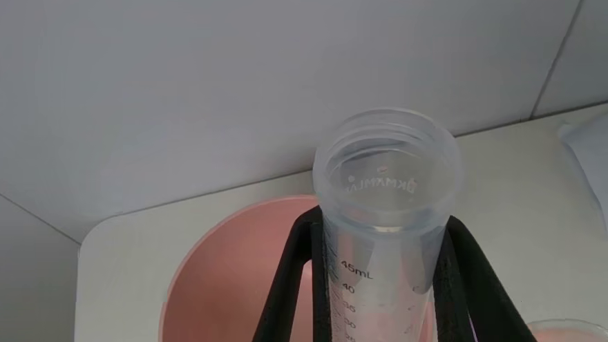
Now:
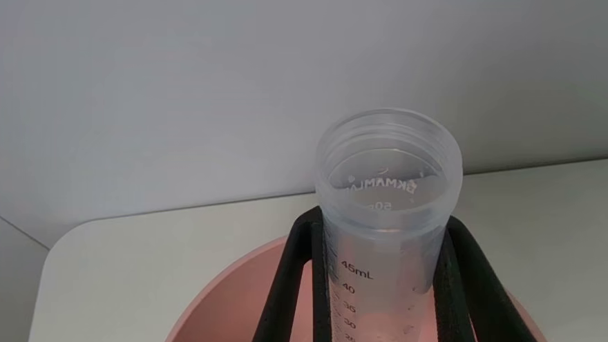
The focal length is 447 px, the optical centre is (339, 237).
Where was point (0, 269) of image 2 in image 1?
[44, 262]
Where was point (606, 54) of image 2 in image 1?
[460, 57]
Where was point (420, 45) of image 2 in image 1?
[320, 69]
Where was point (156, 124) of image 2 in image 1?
[147, 142]
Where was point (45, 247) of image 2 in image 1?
[76, 241]
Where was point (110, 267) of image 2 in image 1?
[126, 250]
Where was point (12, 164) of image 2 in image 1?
[50, 181]
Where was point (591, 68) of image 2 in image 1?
[452, 67]
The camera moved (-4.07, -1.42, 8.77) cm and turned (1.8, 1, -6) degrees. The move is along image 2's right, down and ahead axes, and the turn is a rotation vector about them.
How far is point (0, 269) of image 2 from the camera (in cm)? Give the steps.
In image 1: (44, 262)
Lens distortion: small
With the camera's turn undone = (44, 262) rotated by (-1.8, -1, 6) degrees = (31, 245)
Parallax in x = 31 - 0 = 31 px
Pixels from centre = 31 - 339 = -308 px
Depth = (focal length * move right - pixels from centre * move ahead) / parallax = (447 * (-4.07) - (-308) * 8.77) / 31 = (-1819.29 - (-2701.16)) / 31 = 881.87 / 31 = 28.4 cm
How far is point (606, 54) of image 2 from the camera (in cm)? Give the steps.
In image 1: (460, 57)
Lens distortion: small
With the camera's turn undone = (460, 57) rotated by (-1.8, -1, 6) degrees = (467, 87)
Parallax in x = 467 - 606 = -139 px
Pixels from centre = 467 - 339 = 128 px
Depth = (focal length * move right - pixels from centre * move ahead) / parallax = (447 * (-4.07) - 128 * 8.77) / (-139) = (-1819.29 - 1122.56) / (-139) = -2941.85 / (-139) = 21.2 cm
